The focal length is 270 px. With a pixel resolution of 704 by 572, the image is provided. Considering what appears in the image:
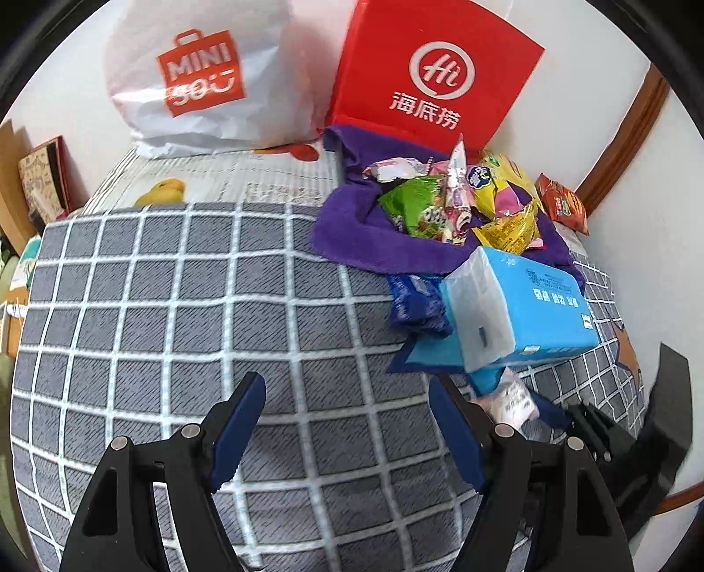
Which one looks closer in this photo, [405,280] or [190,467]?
[190,467]

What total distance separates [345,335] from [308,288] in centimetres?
4.3

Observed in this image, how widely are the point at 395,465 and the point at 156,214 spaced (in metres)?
0.256

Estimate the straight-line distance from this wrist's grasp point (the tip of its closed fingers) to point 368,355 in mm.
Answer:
49

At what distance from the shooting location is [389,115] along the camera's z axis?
281mm

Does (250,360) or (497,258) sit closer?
(250,360)

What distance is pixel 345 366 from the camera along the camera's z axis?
0.557 feet

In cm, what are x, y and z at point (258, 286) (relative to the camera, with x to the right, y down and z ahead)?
(-6.1, -1.3, 17.9)

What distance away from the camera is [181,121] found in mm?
203

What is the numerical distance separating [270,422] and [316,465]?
36mm

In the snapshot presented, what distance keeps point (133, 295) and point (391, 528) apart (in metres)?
0.226

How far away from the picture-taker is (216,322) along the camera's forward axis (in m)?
0.160

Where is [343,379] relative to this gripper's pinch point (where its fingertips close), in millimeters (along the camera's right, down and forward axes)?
(-2, 11, 35)

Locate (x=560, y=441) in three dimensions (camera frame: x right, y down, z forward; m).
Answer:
(0.203, 0.129, 0.173)

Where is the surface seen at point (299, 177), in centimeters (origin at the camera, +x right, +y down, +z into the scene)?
(-5.0, -13.6, 26.4)

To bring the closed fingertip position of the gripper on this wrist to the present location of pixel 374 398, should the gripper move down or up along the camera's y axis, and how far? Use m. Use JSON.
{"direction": "down", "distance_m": 0.024}

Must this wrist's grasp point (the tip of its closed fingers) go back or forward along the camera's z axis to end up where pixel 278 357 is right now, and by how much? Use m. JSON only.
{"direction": "forward", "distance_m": 0.030}

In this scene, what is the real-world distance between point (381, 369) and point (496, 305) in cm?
9.1

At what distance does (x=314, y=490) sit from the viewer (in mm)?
124

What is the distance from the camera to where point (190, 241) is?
180 mm

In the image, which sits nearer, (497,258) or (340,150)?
(497,258)

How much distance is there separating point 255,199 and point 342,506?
253 millimetres

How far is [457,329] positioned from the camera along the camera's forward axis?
207 millimetres

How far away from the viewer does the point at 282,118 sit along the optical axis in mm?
252

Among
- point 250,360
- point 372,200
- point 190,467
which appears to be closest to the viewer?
point 190,467

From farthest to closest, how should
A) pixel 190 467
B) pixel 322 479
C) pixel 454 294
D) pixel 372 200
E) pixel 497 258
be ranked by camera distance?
pixel 372 200
pixel 454 294
pixel 497 258
pixel 322 479
pixel 190 467

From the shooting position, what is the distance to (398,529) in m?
0.117
